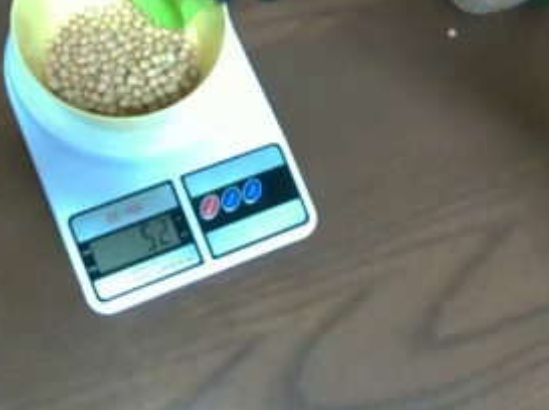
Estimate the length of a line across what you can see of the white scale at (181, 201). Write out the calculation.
True size ≈ 14.9 cm
Opposite edges: (42, 183), (263, 97)
Size in pixels = √((263 − 42)² + (183 − 97)²) = 237 px
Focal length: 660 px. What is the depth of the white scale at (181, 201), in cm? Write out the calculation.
Distance = focal length × true size / size in pixels = 660 × 14.9 / 237 = 41.5 cm
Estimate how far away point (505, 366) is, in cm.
41.4
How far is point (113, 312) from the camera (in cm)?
38.5
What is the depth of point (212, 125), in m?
0.411
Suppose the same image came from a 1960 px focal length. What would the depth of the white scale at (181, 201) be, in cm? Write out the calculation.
Distance = focal length × true size / size in pixels = 1960 × 14.9 / 237 = 123.2 cm
